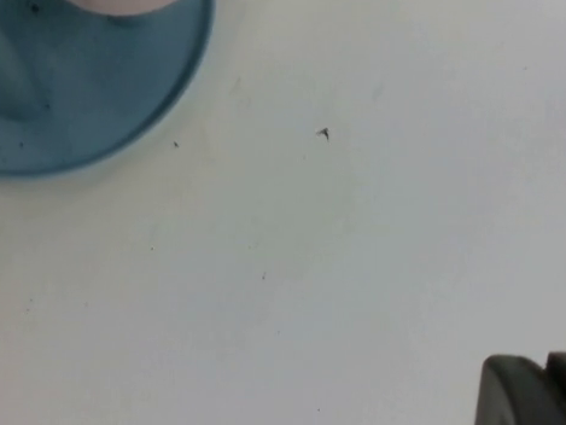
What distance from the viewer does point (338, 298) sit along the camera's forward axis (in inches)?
13.80

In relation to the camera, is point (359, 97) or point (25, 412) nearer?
point (25, 412)

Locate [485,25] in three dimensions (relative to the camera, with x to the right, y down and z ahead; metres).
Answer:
(0.106, -0.098, 0.387)

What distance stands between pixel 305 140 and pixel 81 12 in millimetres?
134

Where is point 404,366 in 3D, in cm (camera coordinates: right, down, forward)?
(5.8, 7.3, 34.5)

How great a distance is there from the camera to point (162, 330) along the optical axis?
34.3cm

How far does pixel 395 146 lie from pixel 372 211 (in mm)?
36

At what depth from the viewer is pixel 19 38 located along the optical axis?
369 mm

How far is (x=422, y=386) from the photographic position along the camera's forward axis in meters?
0.343

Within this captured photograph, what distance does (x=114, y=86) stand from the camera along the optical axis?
367mm

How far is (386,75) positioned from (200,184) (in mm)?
112

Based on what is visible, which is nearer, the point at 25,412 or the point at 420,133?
the point at 25,412

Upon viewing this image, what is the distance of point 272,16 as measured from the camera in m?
0.382

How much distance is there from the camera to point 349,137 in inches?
14.56

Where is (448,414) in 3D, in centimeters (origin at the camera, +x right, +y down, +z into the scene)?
(7.7, 9.4, 34.1)

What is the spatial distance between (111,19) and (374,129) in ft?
0.482

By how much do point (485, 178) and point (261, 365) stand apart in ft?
0.478

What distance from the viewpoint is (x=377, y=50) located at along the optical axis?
0.381 meters

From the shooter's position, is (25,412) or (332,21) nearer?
(25,412)

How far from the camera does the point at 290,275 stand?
35.2 cm

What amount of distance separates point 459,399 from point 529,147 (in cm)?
13.1
